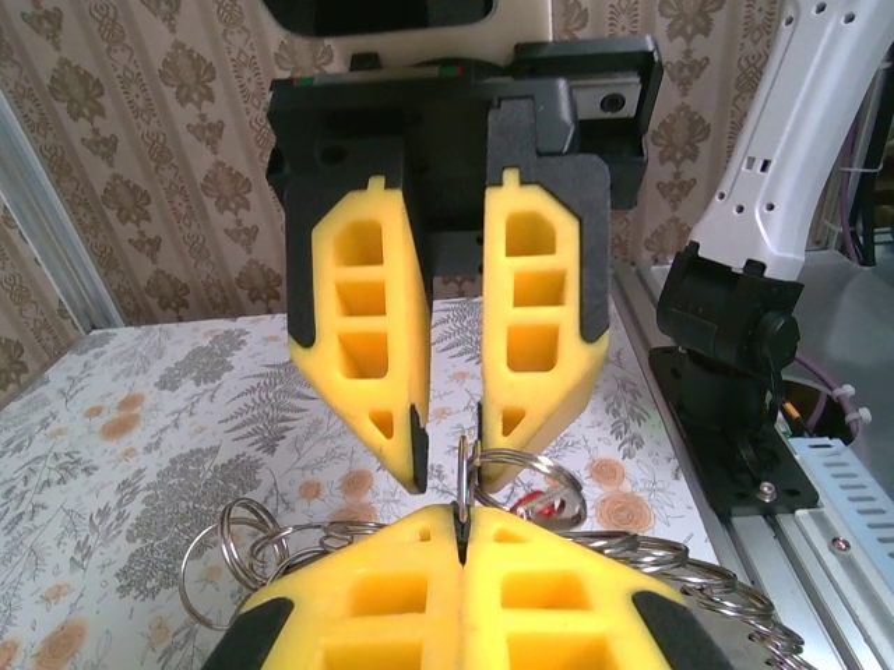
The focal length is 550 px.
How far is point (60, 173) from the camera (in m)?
0.698
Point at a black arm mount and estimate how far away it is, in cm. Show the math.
Location: (731, 321)
Endpoints: (721, 266), (739, 514)
Apparent span = sqrt((739 - 721)^2 + (514 - 266)^2) = 249 px
Actual span ≈ 17.2 cm
Depth = focal length * actual span / apparent span = 550 * 17.2 / 249 = 38.0 cm
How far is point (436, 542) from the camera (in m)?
0.077
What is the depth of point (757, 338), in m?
0.357
